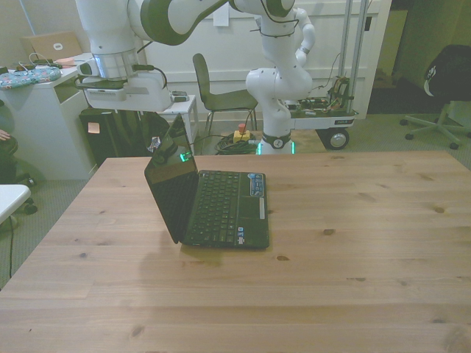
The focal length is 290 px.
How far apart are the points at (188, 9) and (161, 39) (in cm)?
7.7
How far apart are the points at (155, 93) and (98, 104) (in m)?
0.162
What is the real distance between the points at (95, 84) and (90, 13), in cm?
15.6
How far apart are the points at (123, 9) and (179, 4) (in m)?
0.111
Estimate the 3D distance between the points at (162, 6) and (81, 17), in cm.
15.6
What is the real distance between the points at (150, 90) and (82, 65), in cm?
15.2
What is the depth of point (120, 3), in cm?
54.0
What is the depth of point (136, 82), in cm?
60.3
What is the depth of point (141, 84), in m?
0.601
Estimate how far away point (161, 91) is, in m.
0.607
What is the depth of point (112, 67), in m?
0.574
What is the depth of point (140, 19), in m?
0.549
